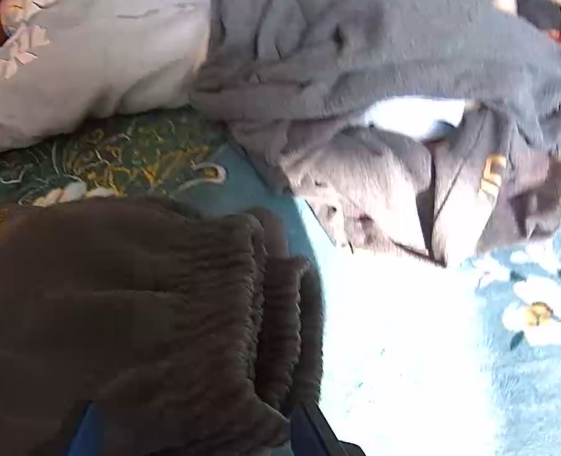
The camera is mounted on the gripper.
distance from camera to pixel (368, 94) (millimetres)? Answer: around 249 mm
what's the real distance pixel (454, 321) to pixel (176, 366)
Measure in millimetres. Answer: around 172 mm
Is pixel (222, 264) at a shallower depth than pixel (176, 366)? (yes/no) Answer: no
